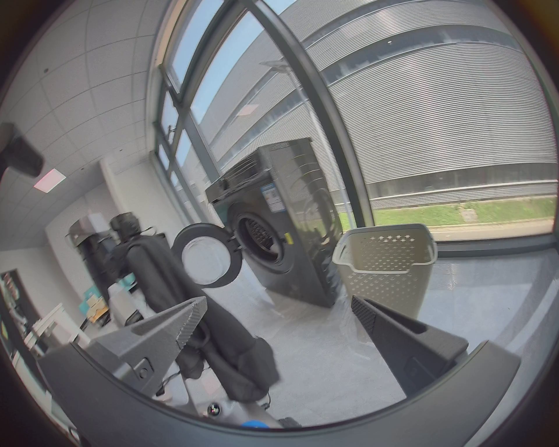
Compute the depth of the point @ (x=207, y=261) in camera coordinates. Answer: 0.885 m.
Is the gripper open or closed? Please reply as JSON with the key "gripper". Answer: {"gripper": "open"}
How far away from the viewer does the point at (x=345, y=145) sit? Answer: 0.663 m.
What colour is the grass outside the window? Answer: The grass is green.
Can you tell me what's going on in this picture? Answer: A fisheye view past a gripper's two jaws shows a front-loading washing machine with its round door open, a perforated laundry basket beside it, and a black robot-like arm in a room with tall windows.
